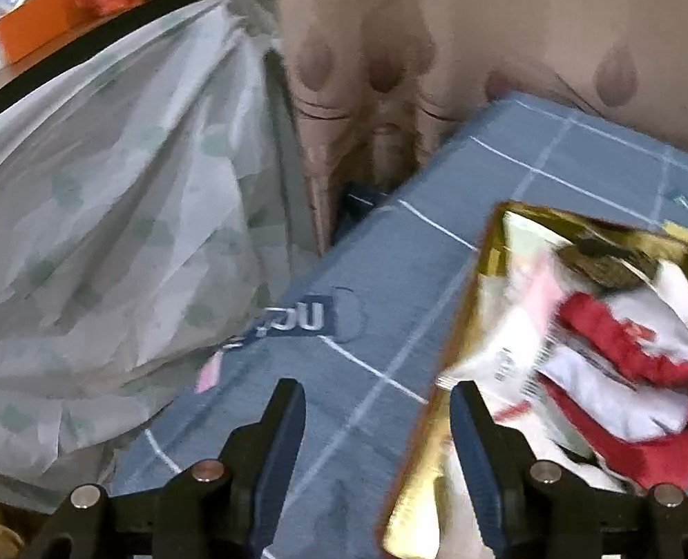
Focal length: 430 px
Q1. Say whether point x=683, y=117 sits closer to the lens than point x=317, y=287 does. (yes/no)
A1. No.

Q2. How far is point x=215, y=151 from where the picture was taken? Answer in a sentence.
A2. It's roughly 23.2 inches from the lens.

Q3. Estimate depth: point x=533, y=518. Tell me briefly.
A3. Depth: 2.5 inches.

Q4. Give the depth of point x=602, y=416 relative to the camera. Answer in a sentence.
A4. Point x=602, y=416 sits about 6.4 inches away.

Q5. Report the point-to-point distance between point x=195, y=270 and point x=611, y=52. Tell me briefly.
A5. Approximately 25.3 inches.

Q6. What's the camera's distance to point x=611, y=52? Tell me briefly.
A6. Close to 14.0 inches.

